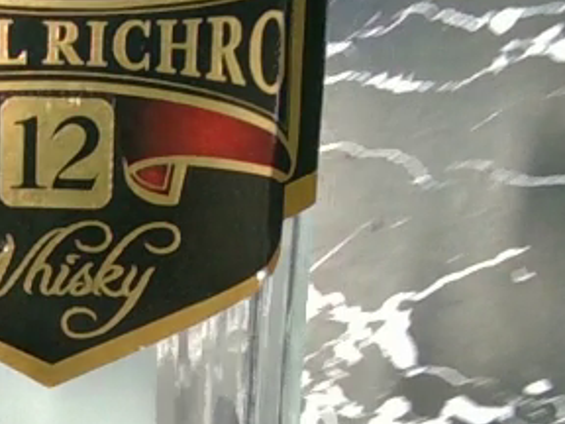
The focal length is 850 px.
- The spot at pixel (187, 187) from the spot at pixel (538, 360), distance (cm)? Return JSON.
- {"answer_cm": 21.8}
- Estimate the camera's range to the spot at pixel (318, 193). (in cm) Return JSON.
- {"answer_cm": 32.8}
- What's the range from the camera to the spot at pixel (538, 360) (cm)? Return JSON.
- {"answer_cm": 28.4}
- how far away is the spot at pixel (330, 163) from the camera in this shot
(in cm) Return JSON.
- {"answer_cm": 33.0}
- Please tell me the depth of the spot at pixel (208, 289) as seen from the camera. (in cm) Return JSON.
- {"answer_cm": 9.0}
- Which has the lower depth value, the spot at pixel (187, 187) or the spot at pixel (520, 134)? Return JSON.
- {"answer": "spot at pixel (187, 187)"}
- How far off is the spot at pixel (371, 116) from whoever took this picture (cm)? Return JSON.
- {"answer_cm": 32.9}
